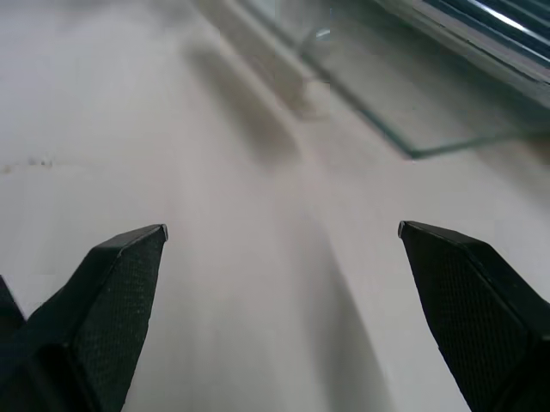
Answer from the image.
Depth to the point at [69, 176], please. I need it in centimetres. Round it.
16 cm
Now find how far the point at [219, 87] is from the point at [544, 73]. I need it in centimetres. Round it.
18 cm
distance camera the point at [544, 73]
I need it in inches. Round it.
7 in
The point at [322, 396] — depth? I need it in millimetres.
107 mm
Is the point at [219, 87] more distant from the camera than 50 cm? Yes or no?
no
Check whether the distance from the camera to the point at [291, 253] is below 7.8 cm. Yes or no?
no
